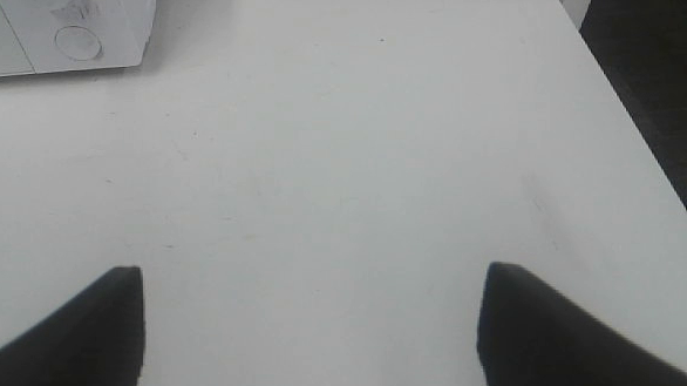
The round button at (79, 42) is on the left or the right of the end effector?
left
depth from camera for the round button at (79, 42)
49.3cm
